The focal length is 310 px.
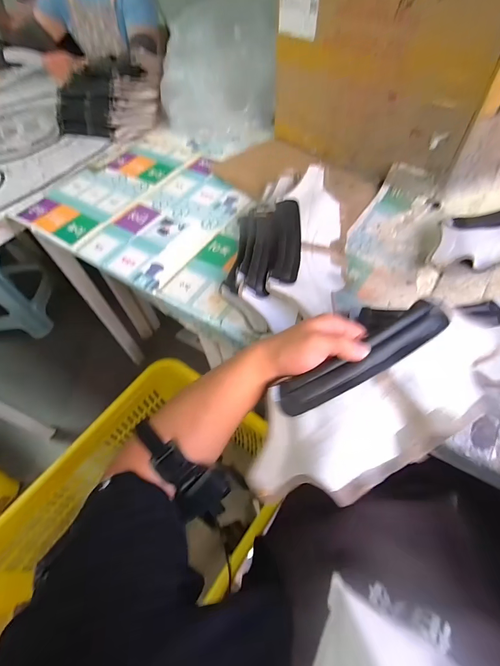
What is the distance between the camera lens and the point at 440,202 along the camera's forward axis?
0.660m

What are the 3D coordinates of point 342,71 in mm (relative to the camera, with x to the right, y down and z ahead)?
(193, -545, 650)

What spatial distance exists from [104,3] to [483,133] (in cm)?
146.8

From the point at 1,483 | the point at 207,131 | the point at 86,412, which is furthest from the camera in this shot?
the point at 86,412

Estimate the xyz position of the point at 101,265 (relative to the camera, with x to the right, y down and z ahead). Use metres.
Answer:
(-0.297, -0.135, 0.632)

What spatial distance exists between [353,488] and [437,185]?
0.646m

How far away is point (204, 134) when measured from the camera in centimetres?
90.0

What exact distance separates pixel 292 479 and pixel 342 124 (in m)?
0.761

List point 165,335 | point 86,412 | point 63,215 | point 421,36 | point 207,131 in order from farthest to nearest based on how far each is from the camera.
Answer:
point 165,335
point 86,412
point 207,131
point 63,215
point 421,36

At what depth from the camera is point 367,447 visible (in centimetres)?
32.0

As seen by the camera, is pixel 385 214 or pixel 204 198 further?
pixel 204 198

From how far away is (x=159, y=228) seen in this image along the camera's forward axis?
2.274ft

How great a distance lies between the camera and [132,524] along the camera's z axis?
0.916ft

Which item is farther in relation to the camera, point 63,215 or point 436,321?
point 63,215

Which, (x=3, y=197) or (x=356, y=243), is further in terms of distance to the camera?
(x=3, y=197)

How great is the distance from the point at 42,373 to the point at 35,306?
1.053 ft

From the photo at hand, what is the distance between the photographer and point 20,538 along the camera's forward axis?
78.0 centimetres

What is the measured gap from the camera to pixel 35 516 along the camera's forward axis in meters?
0.795

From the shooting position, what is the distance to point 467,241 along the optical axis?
56.7cm

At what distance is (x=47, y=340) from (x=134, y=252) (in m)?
1.113

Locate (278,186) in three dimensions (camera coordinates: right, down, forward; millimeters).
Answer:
(63, -321, 683)

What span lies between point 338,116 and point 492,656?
3.167 feet

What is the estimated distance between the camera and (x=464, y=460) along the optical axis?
39.9 centimetres
